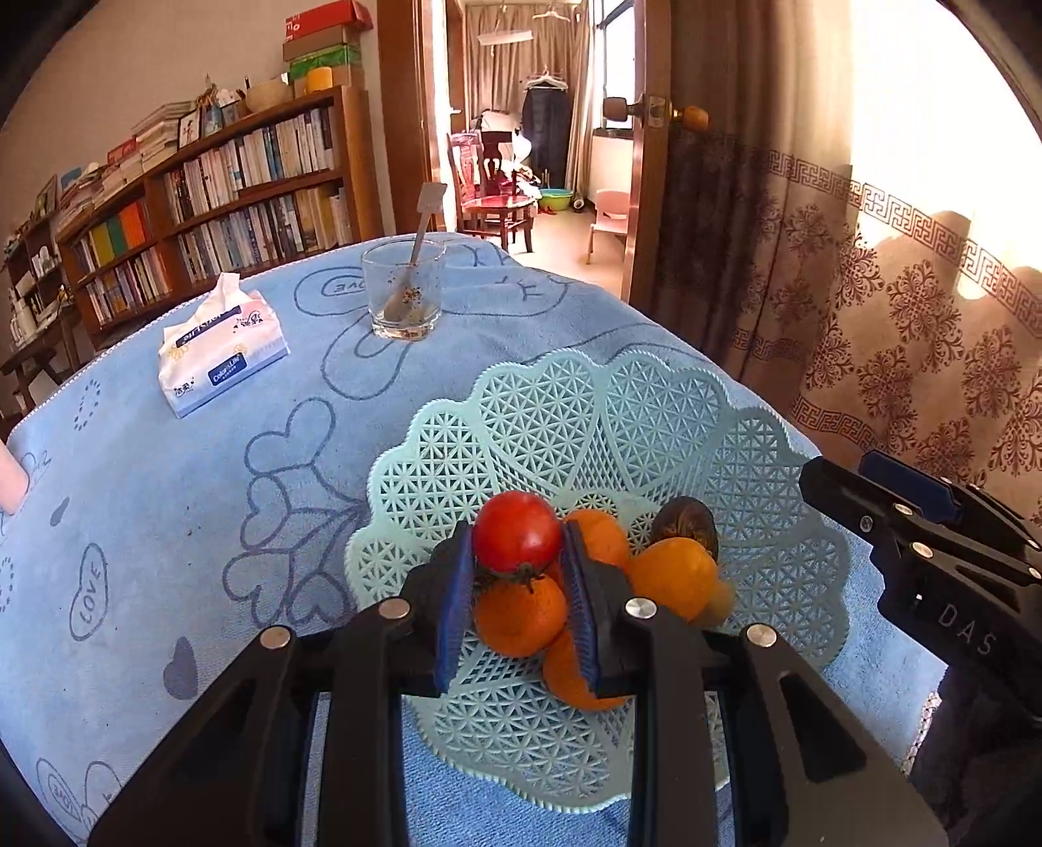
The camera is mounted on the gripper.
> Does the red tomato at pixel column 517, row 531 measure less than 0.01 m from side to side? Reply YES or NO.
NO
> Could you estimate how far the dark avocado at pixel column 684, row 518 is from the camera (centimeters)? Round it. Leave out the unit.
17
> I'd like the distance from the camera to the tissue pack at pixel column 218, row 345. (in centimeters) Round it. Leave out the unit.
27
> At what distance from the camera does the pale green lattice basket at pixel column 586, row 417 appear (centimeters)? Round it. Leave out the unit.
22
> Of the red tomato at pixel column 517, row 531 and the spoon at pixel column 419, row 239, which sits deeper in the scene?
spoon
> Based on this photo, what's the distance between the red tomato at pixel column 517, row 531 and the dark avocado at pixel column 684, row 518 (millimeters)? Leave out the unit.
98
